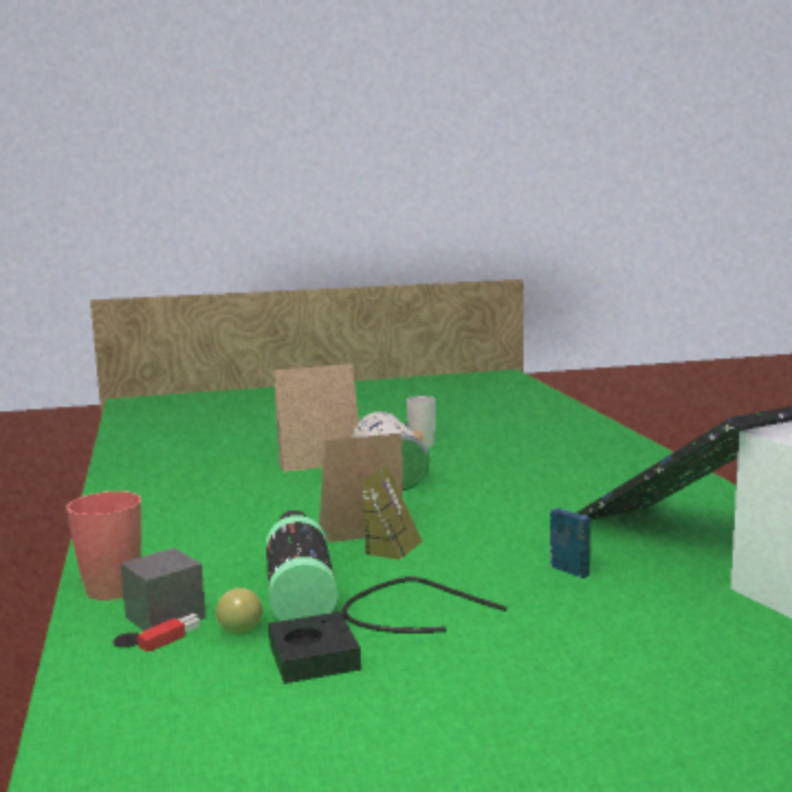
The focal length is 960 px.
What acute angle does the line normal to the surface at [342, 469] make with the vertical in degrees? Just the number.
90
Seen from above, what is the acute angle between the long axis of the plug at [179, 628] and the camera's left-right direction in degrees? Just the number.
48
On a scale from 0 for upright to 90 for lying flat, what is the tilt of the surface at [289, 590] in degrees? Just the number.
0
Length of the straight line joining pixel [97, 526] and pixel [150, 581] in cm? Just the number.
8.7
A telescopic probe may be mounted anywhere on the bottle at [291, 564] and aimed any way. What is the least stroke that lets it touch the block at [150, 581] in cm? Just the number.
5.1
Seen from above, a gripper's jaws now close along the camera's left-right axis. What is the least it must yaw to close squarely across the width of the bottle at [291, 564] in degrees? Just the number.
8
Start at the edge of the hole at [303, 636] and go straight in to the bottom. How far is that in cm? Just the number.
0.7
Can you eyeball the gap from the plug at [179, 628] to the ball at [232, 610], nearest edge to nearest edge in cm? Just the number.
1.7
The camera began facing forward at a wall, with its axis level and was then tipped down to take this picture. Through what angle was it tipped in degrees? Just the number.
13
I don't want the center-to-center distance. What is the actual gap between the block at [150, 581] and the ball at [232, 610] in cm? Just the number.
2.4
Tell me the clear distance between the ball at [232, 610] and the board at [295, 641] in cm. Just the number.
1.6
